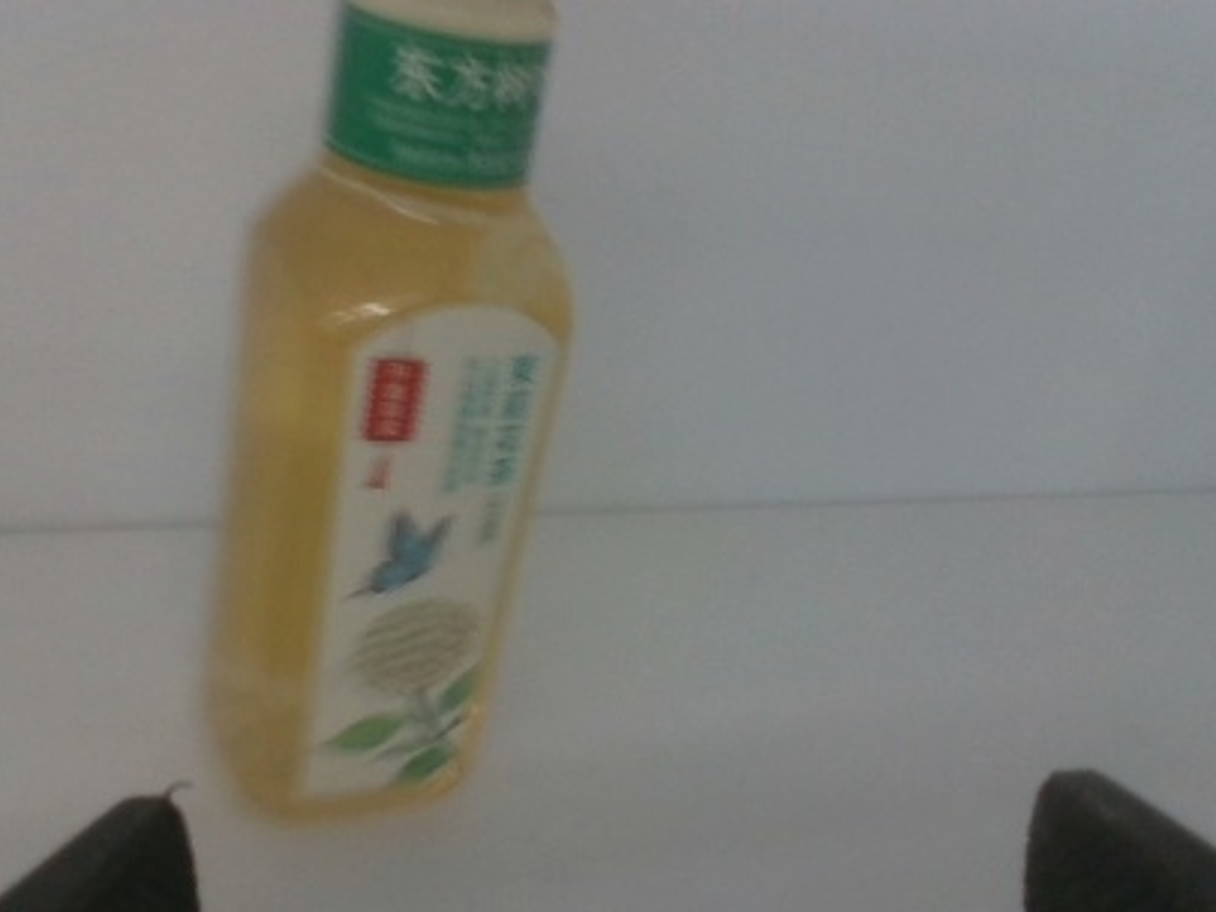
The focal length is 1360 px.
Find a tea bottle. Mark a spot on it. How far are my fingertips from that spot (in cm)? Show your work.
Where the fingertips would meet: at (616, 875), depth ≈ 11.9 cm
Tea bottle: at (394, 448), depth ≈ 26.2 cm
Ahead = object depth − fingertip depth = 26.2 − 11.9 = 14.3 cm
Right of the fingertips ≈ -3.8 cm
Down from the fingertips ≈ -4.8 cm
Straight-line distance = √(ahead² + right² + down²) = √(14.3² + (-3.8)² + (-4.8)²) = 15.6 cm
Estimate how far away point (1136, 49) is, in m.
0.452
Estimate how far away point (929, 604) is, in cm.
48.0
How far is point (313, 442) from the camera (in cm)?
26.0
